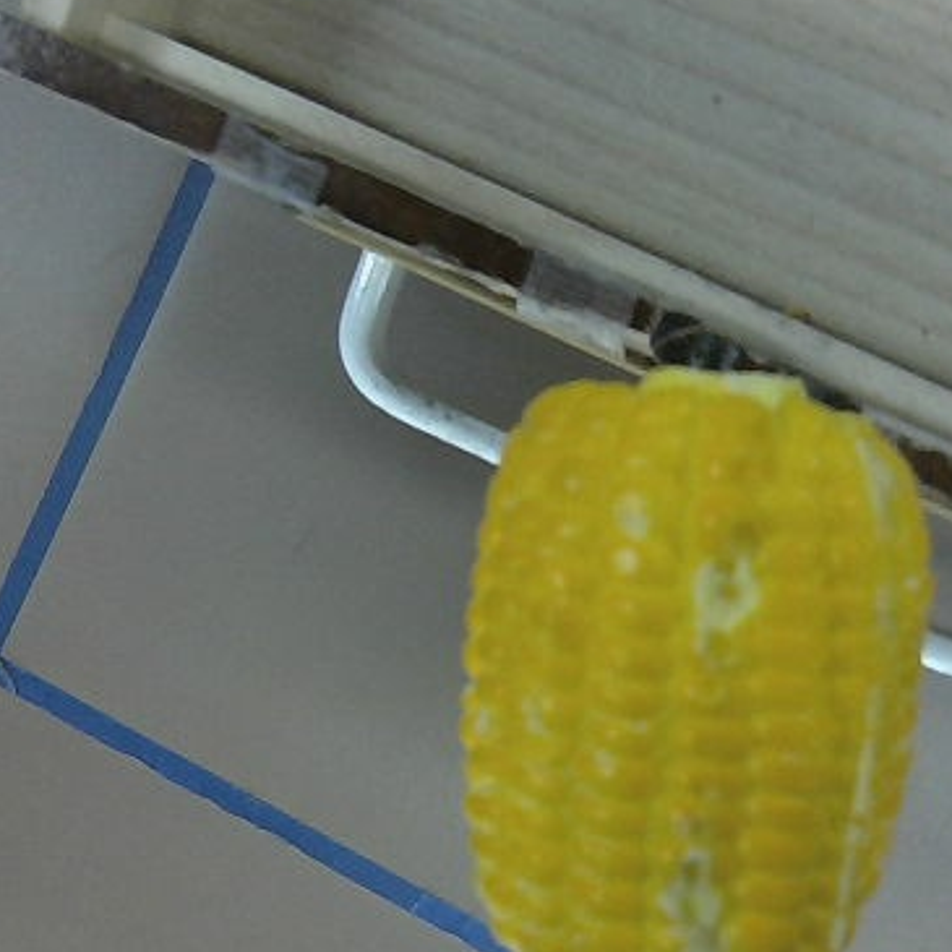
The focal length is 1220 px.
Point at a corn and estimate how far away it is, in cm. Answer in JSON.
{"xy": [700, 601], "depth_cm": 11.4}
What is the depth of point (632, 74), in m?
0.273
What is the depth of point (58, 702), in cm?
42.7
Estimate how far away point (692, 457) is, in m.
0.117
